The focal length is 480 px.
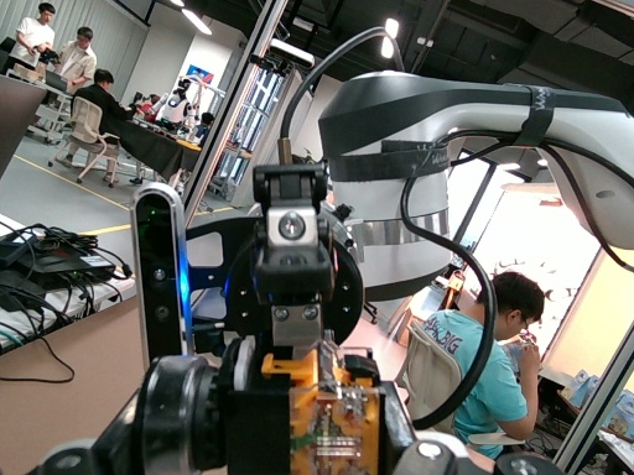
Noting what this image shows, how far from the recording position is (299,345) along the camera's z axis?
6.09 inches

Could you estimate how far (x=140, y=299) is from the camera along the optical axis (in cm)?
22.6

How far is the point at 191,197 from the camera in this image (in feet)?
4.22

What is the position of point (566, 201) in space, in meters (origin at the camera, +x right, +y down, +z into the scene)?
(0.252, -0.037, 0.493)

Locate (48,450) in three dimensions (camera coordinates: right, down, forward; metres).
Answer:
(-0.375, 0.299, 0.660)

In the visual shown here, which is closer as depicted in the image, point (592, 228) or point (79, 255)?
point (592, 228)

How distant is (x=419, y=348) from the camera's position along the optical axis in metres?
1.90

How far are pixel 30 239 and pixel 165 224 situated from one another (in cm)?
109.9

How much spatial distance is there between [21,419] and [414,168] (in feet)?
2.21

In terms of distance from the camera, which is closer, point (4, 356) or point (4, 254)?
point (4, 356)

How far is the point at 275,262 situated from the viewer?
5.91 inches

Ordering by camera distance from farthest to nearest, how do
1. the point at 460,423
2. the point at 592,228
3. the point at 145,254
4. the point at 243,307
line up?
the point at 460,423 > the point at 592,228 > the point at 243,307 > the point at 145,254

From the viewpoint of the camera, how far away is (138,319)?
1156mm

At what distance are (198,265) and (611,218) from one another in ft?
1.31

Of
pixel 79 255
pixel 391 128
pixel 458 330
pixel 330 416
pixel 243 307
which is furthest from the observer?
pixel 458 330

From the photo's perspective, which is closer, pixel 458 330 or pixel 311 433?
pixel 311 433

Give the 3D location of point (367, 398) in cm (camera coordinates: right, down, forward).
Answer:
(1.4, 4.6, 13.9)

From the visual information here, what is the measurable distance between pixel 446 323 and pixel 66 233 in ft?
4.48

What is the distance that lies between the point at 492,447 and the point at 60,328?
1.40 m

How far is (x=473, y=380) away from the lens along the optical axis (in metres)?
0.29

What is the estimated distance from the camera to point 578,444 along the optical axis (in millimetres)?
1401

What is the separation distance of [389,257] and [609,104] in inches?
9.68

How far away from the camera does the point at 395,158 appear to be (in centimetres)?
39.9
